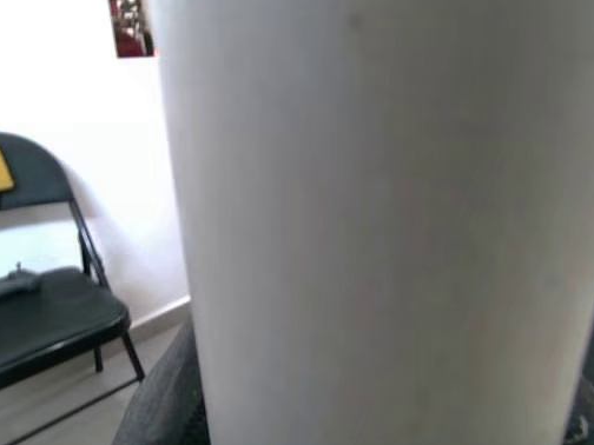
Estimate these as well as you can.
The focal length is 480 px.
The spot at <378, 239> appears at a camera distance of 4.9 cm.
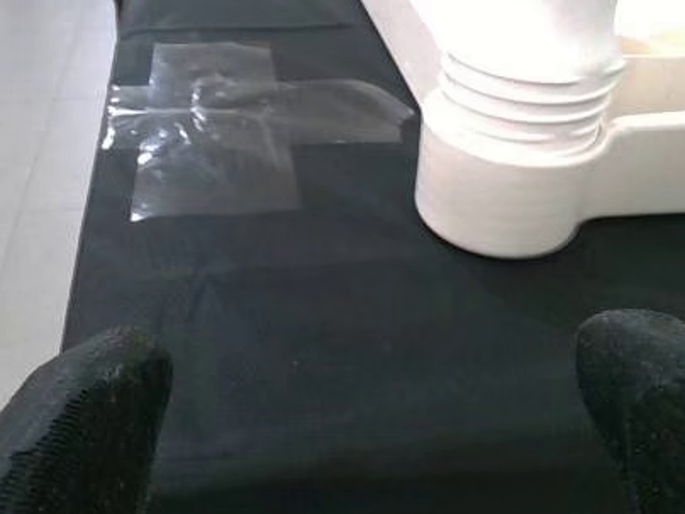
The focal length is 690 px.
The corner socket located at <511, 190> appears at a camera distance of 20.7 cm.
